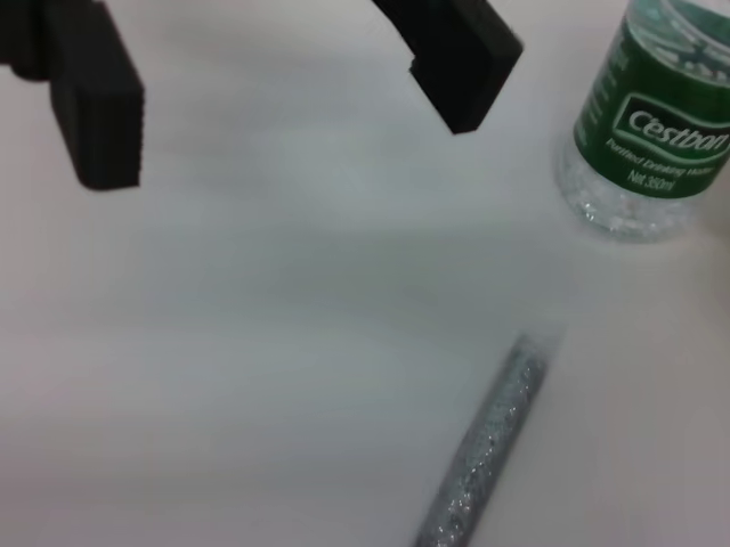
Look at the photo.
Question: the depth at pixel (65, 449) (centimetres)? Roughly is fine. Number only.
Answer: 21

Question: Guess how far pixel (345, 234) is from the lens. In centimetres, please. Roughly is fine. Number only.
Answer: 28

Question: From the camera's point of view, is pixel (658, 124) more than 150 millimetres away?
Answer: yes

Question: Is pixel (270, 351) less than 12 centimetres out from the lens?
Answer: no

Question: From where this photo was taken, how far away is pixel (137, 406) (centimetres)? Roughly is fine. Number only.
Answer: 22

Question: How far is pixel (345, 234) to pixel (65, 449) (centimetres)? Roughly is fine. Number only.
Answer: 12

